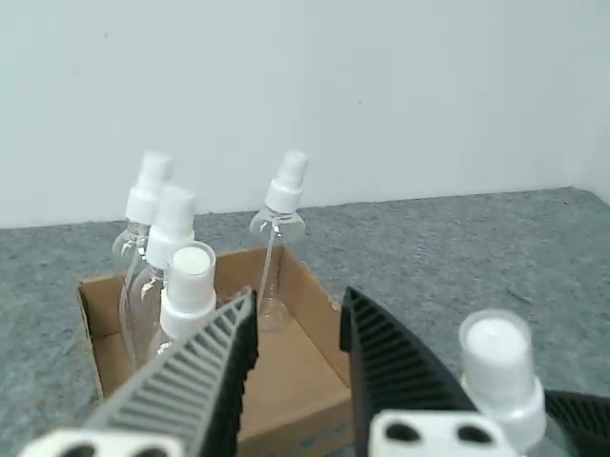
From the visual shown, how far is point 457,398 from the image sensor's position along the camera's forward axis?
3.20 inches

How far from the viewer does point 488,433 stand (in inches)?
2.74

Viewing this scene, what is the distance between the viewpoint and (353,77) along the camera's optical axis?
1.687 feet

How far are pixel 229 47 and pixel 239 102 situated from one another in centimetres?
6.2

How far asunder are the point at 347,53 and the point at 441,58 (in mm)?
126

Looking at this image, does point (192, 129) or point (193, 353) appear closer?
point (193, 353)

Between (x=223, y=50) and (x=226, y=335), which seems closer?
(x=226, y=335)

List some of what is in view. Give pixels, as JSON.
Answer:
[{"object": "pale wall", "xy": [381, 76]}]

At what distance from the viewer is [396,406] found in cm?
8.2

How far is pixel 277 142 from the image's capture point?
0.544 metres

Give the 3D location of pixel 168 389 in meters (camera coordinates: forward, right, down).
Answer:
(0.083, -0.025, 0.031)

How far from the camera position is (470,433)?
7.0 cm

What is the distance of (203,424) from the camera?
0.245 ft

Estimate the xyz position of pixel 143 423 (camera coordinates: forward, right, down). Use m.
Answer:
(0.075, -0.027, 0.034)

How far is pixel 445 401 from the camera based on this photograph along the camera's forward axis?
81mm

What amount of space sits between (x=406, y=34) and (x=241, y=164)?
0.247 meters

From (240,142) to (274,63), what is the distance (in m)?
0.103

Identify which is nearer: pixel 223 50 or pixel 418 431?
pixel 418 431
